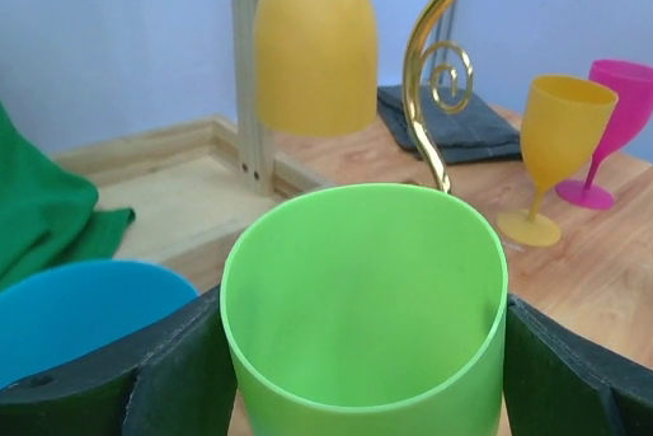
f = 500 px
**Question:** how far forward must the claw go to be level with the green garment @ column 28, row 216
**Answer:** 19.5 cm

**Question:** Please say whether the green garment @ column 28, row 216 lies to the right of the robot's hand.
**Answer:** no

